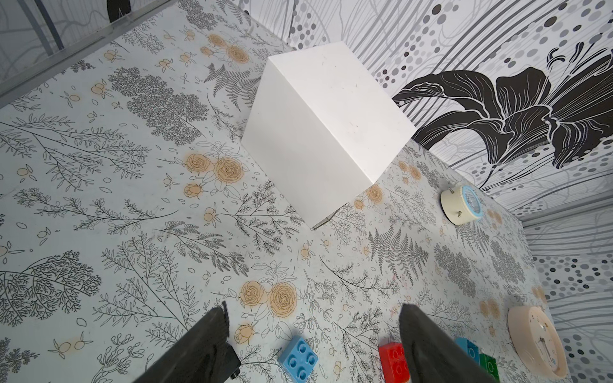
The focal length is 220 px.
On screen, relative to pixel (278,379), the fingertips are higher.
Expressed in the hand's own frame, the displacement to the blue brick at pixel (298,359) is 1 cm to the left, 18 cm down and 7 cm forward.
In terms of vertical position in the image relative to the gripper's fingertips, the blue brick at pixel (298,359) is further down.
